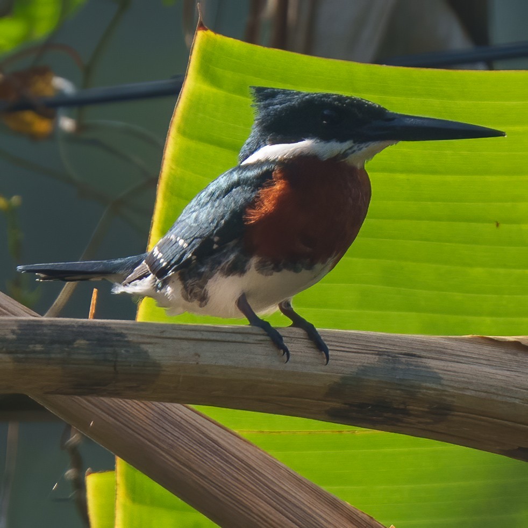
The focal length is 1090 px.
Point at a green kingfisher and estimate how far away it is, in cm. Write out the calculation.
Pixel: (269, 211)
Edges: (40, 278), (469, 124)
Apparent size = √((469 − 40)² + (278 − 124)²) = 456 px
True size ≈ 24.5 cm
Distance from the camera = focal length × true size / apparent size = 1090 × 24.5 / 456 = 58.6 cm
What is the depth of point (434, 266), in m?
0.671
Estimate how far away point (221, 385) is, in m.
0.483
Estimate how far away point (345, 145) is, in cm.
58.3
